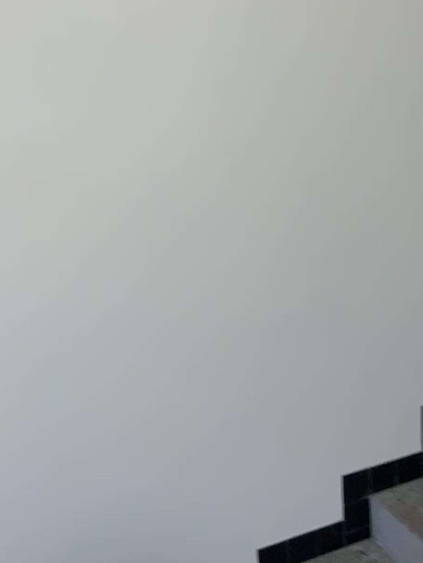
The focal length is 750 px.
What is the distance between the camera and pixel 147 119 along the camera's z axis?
182 centimetres

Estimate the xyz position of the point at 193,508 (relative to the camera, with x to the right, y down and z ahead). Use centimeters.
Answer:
(-5, 64, 212)

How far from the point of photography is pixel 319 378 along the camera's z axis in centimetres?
218

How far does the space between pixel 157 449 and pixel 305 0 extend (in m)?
1.25

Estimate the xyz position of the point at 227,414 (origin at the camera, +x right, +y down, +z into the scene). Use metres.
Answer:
(0.05, 0.37, 2.09)

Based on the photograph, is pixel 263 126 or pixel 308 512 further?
pixel 308 512

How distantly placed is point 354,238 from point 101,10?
0.92m

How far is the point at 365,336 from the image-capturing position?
2.21 meters

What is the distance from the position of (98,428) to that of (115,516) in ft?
0.87

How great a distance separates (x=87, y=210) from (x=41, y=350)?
0.36 meters

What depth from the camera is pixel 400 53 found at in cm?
205

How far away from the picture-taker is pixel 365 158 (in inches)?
81.7

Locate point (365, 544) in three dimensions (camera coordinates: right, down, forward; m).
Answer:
(0.48, 0.82, 2.32)

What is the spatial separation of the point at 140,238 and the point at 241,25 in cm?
59

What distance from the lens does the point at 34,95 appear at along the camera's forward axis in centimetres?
171

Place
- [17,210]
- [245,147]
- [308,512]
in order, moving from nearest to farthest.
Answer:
1. [17,210]
2. [245,147]
3. [308,512]

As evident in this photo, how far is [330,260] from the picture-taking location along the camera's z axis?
2.11 meters

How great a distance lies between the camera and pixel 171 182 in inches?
74.0

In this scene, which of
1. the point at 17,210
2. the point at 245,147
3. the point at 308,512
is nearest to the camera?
the point at 17,210

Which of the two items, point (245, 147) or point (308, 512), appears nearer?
point (245, 147)

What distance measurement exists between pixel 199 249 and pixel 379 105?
65 centimetres

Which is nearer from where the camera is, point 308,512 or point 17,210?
point 17,210

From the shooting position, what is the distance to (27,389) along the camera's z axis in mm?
1858
